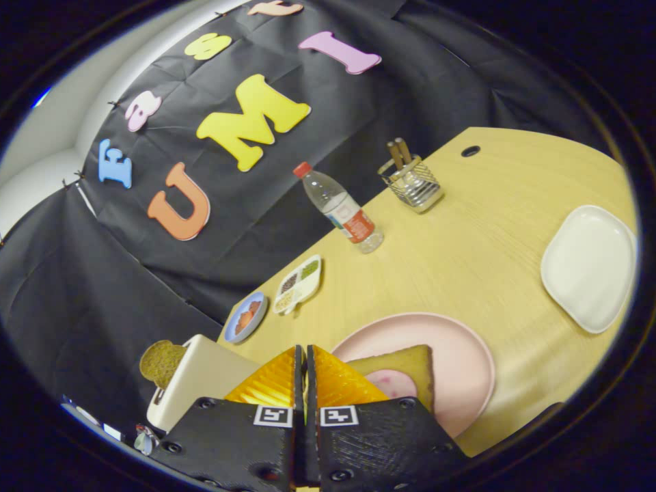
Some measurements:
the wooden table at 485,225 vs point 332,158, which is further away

Point 332,158

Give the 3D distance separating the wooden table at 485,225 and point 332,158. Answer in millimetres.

573 mm

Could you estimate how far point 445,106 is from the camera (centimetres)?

56.7 cm

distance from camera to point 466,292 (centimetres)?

22.3 cm

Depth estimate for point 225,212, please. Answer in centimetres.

78.3 cm

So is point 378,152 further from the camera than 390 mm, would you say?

Yes

